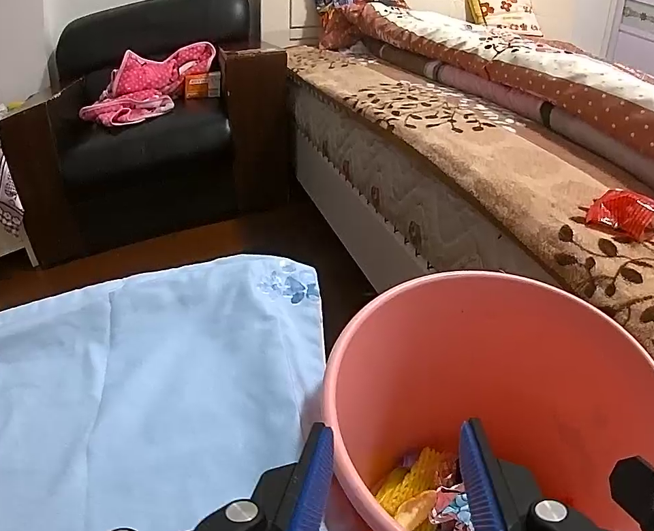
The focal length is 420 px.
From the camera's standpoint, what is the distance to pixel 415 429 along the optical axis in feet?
1.159

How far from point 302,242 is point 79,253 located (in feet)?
2.499

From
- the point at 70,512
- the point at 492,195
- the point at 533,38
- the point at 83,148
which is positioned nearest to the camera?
the point at 70,512

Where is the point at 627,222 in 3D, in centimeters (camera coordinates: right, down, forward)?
(31.6, -5.7, 36.4)

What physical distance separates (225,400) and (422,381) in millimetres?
157

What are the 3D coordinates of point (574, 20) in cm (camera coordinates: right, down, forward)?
(144.7, -163.6, 198.3)

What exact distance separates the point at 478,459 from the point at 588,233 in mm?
392

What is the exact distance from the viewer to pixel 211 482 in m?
0.203

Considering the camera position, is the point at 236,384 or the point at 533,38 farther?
the point at 533,38

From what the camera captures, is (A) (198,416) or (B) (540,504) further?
(A) (198,416)

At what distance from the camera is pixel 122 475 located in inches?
8.06

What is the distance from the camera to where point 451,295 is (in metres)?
0.288

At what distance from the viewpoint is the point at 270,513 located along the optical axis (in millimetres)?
76

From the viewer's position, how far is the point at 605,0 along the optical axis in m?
1.949

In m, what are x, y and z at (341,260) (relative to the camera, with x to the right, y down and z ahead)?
(0.040, -0.014, 1.168)

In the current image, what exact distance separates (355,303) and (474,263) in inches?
19.63

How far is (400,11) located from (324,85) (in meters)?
0.550

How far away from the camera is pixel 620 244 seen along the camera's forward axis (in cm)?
36.3

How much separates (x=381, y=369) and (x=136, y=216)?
46.53 inches

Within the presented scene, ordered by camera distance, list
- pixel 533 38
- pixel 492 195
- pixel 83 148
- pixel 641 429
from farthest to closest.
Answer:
pixel 533 38
pixel 83 148
pixel 492 195
pixel 641 429

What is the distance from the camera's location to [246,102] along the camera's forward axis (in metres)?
1.172

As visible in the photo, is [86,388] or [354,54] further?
[354,54]

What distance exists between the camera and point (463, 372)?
32.0 cm
